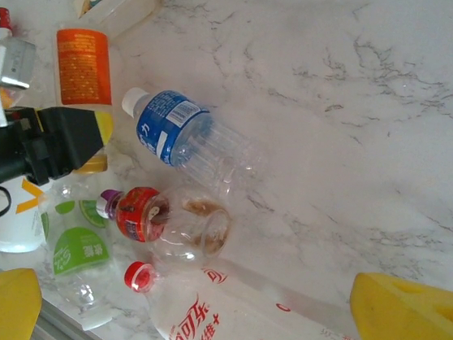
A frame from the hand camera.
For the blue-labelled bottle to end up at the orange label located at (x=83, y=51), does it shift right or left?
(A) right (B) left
B
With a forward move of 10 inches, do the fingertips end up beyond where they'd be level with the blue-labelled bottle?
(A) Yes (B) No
A
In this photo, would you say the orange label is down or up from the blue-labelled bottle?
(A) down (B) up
B
